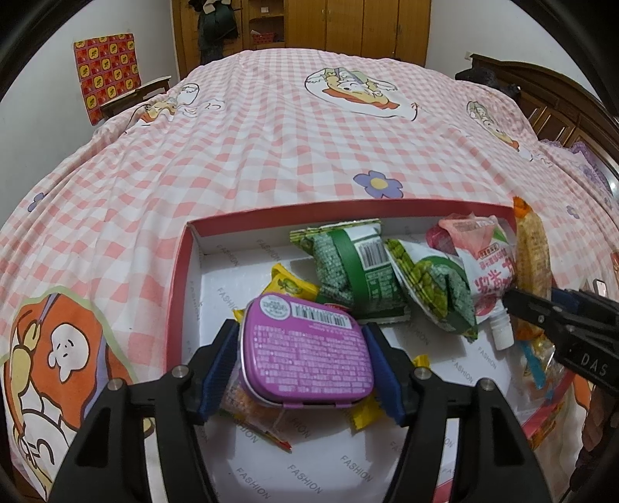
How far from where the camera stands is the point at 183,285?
116 mm

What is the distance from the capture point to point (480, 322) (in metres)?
0.118

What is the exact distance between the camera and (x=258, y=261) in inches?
5.79

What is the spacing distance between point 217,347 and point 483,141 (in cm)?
66.4

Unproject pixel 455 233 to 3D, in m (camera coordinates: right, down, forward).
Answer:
(0.099, -0.020, 0.126)

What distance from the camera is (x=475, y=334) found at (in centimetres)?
10.3

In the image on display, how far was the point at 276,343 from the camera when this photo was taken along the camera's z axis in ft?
0.276

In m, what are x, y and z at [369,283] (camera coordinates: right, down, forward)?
(0.034, 0.009, 0.111)

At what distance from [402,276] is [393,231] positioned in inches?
2.36

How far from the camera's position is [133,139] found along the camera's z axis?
0.962ft

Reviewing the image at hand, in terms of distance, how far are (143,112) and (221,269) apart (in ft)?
2.096

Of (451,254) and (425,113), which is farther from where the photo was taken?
(425,113)

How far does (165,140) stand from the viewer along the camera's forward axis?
0.292 m

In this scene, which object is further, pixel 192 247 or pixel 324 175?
pixel 324 175

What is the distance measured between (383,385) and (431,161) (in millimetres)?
299

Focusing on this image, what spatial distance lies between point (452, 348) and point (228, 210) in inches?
7.45

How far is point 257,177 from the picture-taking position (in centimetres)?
20.6

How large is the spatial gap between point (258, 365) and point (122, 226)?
0.183 metres

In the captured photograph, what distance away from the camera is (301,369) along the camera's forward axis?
3.19 inches

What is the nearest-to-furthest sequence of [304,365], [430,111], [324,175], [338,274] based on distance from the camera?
[304,365], [338,274], [324,175], [430,111]

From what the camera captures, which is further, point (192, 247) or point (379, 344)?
point (192, 247)

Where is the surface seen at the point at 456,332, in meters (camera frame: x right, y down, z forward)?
(0.085, 0.037, 0.105)

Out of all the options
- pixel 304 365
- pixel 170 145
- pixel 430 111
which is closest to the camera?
pixel 304 365
